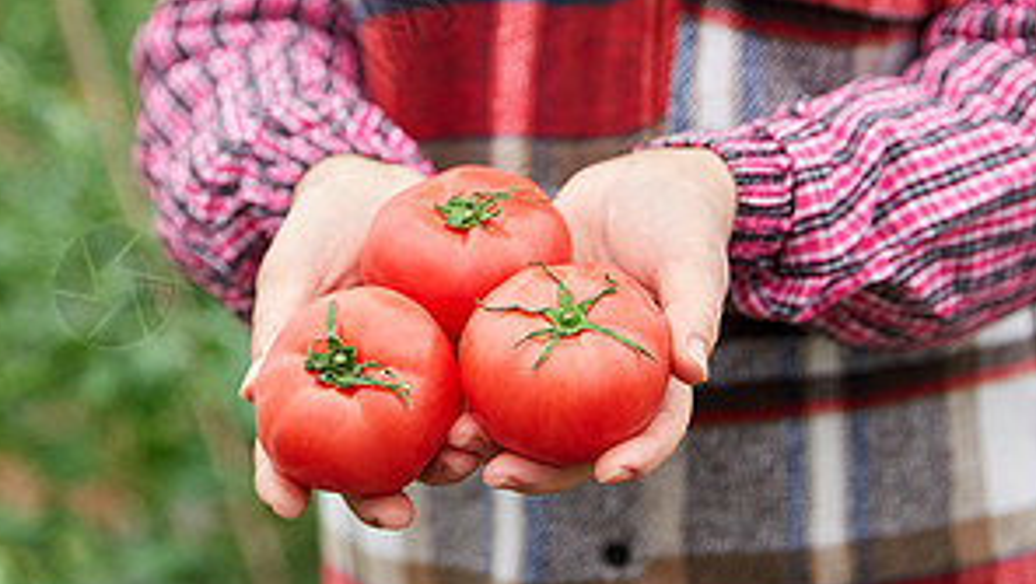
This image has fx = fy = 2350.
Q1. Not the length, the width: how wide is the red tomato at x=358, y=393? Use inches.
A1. 3.1

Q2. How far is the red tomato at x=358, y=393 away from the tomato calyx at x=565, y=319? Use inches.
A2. 3.1

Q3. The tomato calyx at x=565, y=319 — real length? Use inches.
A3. 2.6

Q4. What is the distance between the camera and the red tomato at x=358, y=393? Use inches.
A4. 33.8

